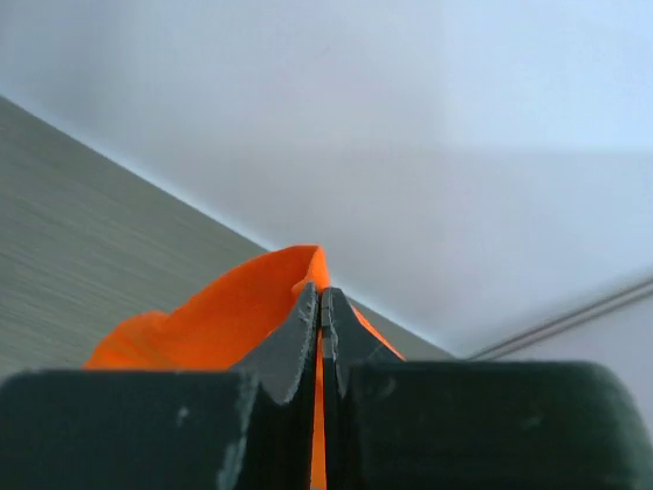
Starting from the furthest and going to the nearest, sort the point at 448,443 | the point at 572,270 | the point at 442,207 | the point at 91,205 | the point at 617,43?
the point at 572,270 → the point at 442,207 → the point at 91,205 → the point at 617,43 → the point at 448,443

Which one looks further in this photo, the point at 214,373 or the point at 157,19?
the point at 157,19

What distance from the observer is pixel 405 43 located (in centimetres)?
61.7

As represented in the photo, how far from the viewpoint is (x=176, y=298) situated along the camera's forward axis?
71.9cm

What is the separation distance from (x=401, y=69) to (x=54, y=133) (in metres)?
0.55

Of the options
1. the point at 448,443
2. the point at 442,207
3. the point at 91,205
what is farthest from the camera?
the point at 442,207

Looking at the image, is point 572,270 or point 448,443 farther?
point 572,270

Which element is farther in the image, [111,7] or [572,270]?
[572,270]

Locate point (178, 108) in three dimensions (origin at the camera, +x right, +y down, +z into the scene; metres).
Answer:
(-0.230, -0.213, 0.712)

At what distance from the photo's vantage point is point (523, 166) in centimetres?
75.4

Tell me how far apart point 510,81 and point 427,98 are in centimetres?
11.8

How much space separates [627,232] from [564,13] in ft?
1.54

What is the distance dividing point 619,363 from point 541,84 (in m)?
0.61

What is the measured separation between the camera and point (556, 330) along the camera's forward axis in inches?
41.53

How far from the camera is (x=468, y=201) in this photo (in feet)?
2.68

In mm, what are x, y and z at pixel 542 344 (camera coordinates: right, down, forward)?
(510, 235, 1077)

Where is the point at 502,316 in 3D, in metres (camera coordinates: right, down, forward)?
(0.411, 0.166, 1.065)

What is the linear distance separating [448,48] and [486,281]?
20.68 inches

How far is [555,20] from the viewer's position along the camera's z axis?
1.900ft

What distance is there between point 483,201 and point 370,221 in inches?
8.17

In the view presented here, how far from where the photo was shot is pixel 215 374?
0.03m

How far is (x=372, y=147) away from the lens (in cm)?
74.4

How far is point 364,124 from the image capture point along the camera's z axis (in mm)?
714
